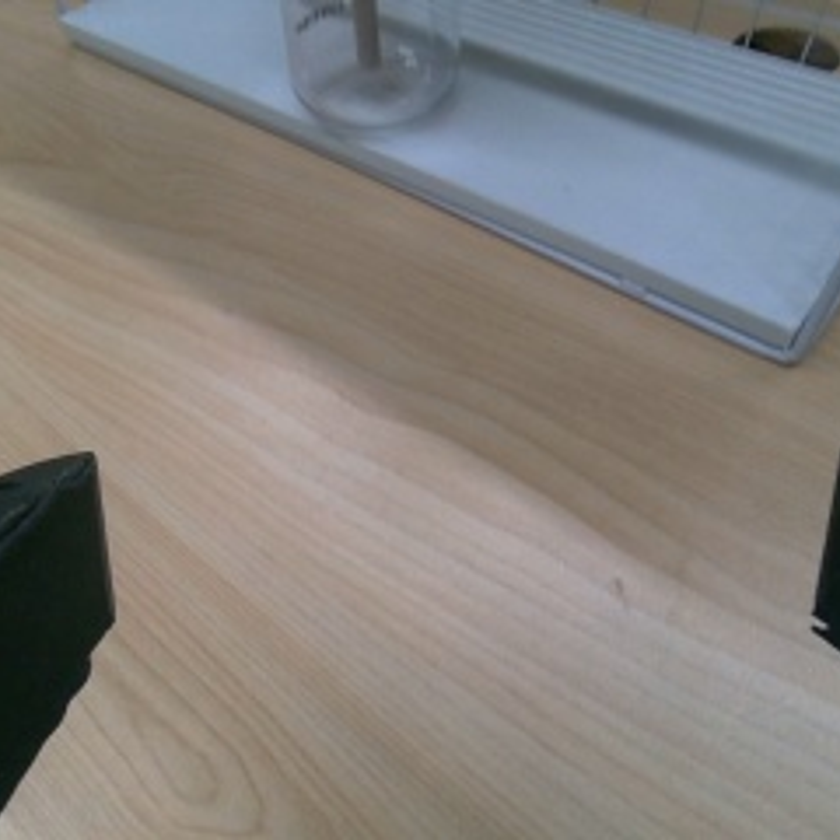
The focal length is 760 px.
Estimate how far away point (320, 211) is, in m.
0.31
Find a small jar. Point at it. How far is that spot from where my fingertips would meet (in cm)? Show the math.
Where the fingertips would meet: pixel (458, 463), depth ~ 11.2 cm
Small jar: pixel (369, 47), depth ~ 28.4 cm
Forward = object depth - fingertip depth = 28.4 - 11.2 = 17.2 cm
Right of the fingertips ~ -1.9 cm
Down from the fingertips ~ -14.6 cm
Total distance = sqrt(forward**2 + right**2 + down**2) = sqrt(17.2**2 + (-1.9)**2 + (-14.6)**2) = 22.6 cm
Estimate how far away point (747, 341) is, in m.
0.25
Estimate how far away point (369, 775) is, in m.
0.18
